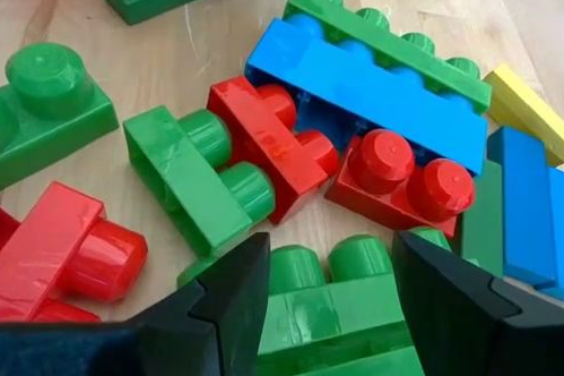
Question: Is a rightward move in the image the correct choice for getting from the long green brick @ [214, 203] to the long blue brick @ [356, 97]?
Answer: Yes.

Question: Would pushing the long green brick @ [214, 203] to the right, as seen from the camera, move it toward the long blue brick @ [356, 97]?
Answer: Yes.

